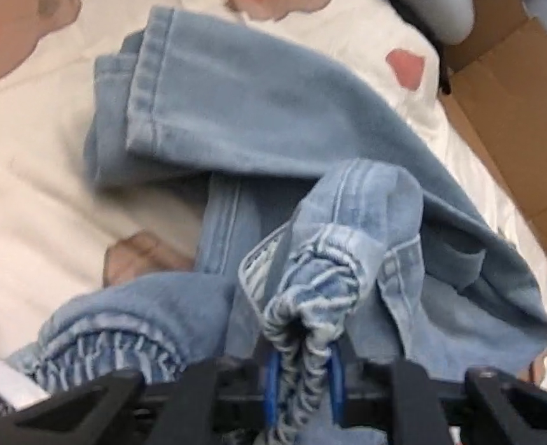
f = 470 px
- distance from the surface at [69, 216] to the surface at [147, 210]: 5.4 cm.
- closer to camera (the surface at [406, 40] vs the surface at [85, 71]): The surface at [85, 71].
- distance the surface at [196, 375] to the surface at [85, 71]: 29.6 cm.
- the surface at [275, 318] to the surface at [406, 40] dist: 51.8 cm.
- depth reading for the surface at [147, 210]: 30.6 cm.
